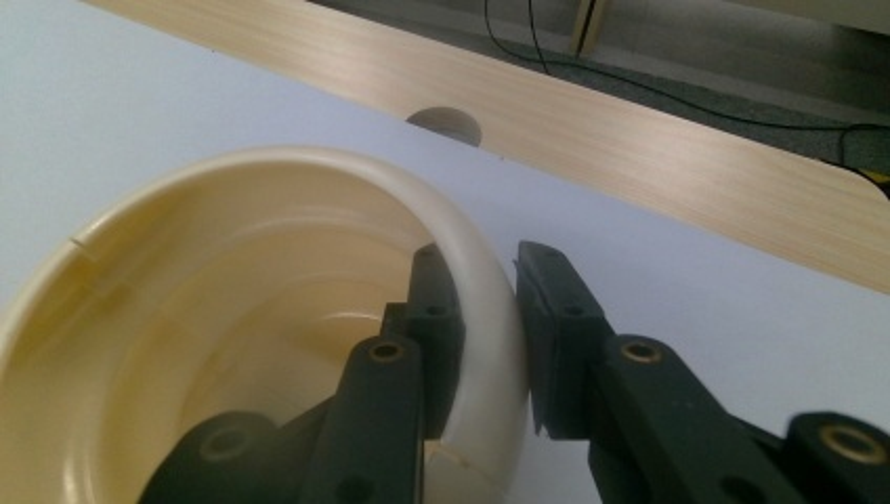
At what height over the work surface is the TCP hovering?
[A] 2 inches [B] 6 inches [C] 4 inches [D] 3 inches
D
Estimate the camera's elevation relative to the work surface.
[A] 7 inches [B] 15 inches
A
